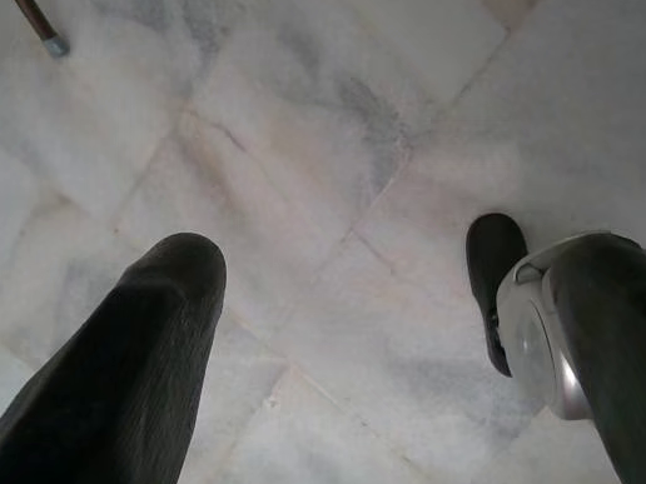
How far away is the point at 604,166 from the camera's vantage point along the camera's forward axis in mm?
551

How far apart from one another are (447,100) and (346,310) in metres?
0.285

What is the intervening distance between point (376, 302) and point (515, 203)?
0.674 feet

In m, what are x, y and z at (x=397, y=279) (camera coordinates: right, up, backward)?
(0.092, -0.046, -0.617)

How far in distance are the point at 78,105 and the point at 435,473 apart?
678mm

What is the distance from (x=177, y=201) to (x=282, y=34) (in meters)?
0.256

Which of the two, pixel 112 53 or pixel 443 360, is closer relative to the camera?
pixel 443 360

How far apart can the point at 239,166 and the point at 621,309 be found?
1.987ft

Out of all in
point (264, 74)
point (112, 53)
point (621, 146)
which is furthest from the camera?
point (112, 53)

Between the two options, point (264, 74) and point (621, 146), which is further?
point (264, 74)

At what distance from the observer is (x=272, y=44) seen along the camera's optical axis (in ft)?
2.097

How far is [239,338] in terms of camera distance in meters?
0.674

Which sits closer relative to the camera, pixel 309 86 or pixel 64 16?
pixel 309 86

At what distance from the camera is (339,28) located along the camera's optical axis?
2.009ft

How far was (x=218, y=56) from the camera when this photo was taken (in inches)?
25.51

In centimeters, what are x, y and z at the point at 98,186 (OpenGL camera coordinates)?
(-30.5, 7.5, -70.1)

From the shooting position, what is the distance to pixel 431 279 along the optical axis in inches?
23.88

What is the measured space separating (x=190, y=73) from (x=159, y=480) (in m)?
0.650

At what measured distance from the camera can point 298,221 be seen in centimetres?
64.0

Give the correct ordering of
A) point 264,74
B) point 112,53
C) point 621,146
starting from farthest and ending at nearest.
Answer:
point 112,53 → point 264,74 → point 621,146

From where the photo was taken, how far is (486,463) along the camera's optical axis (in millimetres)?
612

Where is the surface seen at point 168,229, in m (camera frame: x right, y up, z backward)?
(-0.205, 0.017, -0.682)

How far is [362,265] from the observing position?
62.6 centimetres
